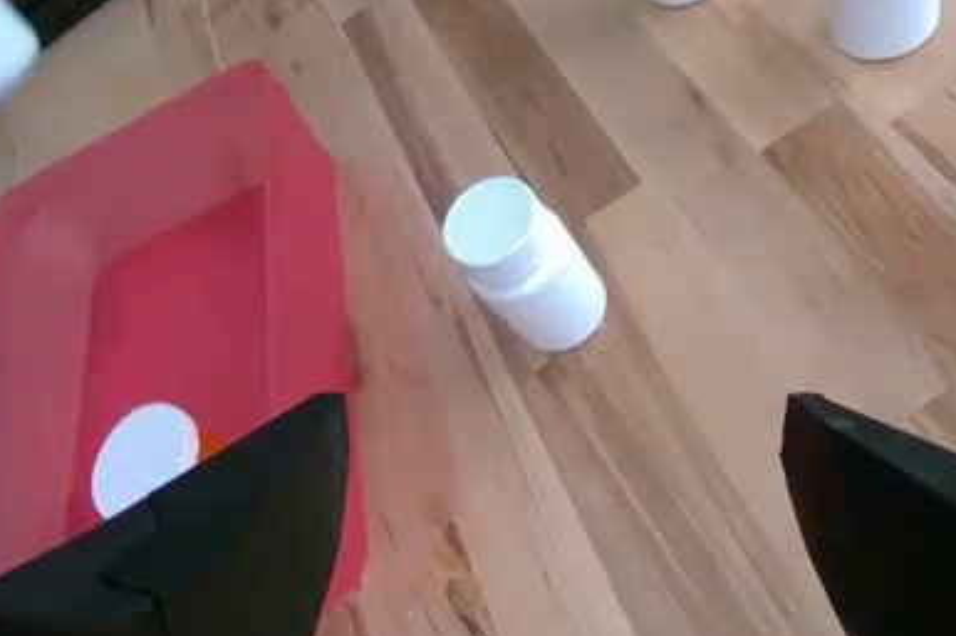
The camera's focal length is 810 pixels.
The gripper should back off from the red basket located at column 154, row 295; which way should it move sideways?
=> right
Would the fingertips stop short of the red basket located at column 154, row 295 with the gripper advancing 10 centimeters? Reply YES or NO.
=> YES
